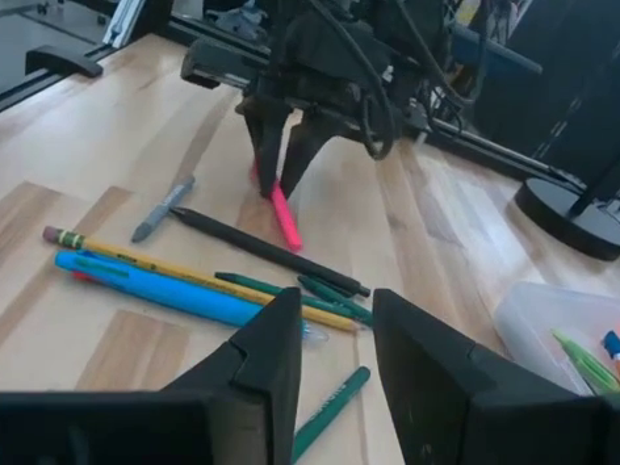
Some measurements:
Q: How far ahead of the fingertips, along the gripper's axis, is the yellow pencil at (67, 239)?
A: Approximately 0.115 m.
Q: What forward advance puts the fingertips level with the grey crayon?
A: Approx. 0.201 m.
Q: Is the robot's tool lined up with the green pen at (315, 288), allowing 0.04 m of error? Reply YES or NO.
A: NO
Q: What lateral and vertical jog brings the TCP onto the line toward the green pencil at (344, 393)?
A: Move 0.013 m right and 0.097 m down to align with the green pencil at (344, 393).
